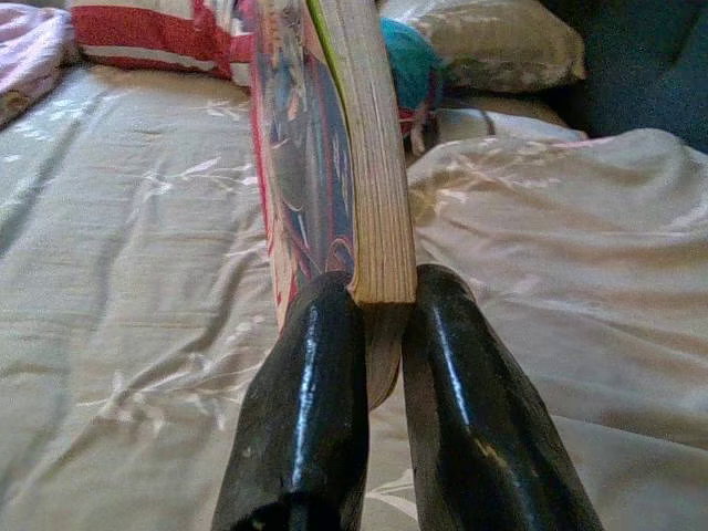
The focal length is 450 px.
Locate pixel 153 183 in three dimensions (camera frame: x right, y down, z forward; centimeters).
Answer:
(-28.4, -11.6, 62.6)

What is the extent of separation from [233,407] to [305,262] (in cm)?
29.1

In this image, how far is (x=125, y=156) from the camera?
0.670 metres

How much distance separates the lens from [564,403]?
303mm

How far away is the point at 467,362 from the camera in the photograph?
65 millimetres

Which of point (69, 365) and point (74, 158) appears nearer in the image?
point (69, 365)

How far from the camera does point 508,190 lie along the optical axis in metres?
0.476

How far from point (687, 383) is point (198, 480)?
37.2 cm

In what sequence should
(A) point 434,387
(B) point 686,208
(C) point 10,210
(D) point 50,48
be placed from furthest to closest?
1. (D) point 50,48
2. (C) point 10,210
3. (B) point 686,208
4. (A) point 434,387

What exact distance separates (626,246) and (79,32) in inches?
39.85

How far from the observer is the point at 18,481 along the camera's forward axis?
13.19 inches

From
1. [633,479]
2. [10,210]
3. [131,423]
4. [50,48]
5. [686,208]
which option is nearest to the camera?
[633,479]

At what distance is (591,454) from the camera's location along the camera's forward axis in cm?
27.9

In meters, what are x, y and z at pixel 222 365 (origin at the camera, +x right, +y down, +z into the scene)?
(-0.123, 0.098, 0.422)

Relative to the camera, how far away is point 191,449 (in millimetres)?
361

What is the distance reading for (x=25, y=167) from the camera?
2.070ft

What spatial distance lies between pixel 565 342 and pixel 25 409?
1.488 ft

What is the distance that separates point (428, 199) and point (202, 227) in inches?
11.42

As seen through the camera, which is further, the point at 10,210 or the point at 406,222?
the point at 10,210

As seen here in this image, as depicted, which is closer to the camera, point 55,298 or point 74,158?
point 55,298

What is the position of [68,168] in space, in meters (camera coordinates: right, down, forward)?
(-0.414, -0.139, 0.637)

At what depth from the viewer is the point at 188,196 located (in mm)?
610

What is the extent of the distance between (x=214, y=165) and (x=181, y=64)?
12.83 inches
